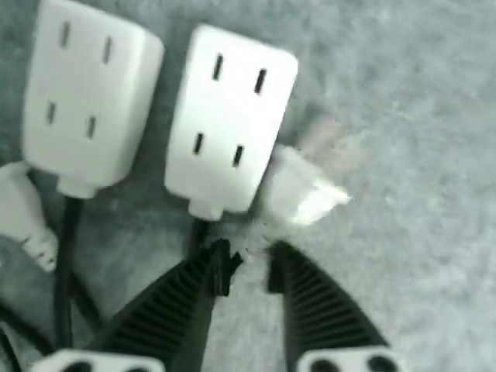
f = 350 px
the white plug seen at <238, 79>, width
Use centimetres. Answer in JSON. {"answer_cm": 3}
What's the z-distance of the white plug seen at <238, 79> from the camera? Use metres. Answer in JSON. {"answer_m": 0.10}
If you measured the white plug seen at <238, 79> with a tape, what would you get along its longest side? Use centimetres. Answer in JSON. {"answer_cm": 6}
